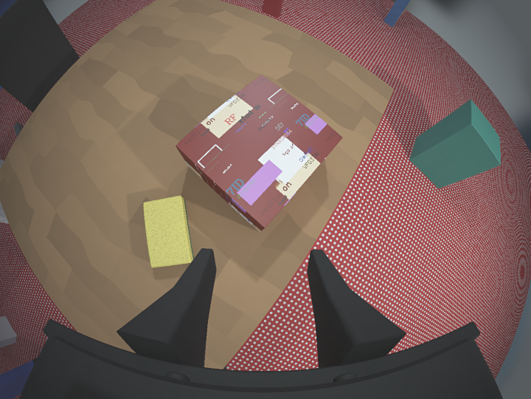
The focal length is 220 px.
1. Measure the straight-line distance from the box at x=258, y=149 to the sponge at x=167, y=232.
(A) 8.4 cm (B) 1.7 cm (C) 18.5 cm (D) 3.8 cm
C
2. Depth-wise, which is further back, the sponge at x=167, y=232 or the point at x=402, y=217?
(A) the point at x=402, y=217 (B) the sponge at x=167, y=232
A
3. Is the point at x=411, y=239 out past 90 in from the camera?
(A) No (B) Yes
A
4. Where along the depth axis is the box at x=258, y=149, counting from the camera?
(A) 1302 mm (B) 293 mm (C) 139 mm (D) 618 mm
B
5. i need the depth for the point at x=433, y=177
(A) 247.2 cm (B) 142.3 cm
B
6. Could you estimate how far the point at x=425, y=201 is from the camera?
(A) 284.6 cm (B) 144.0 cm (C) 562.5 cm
B
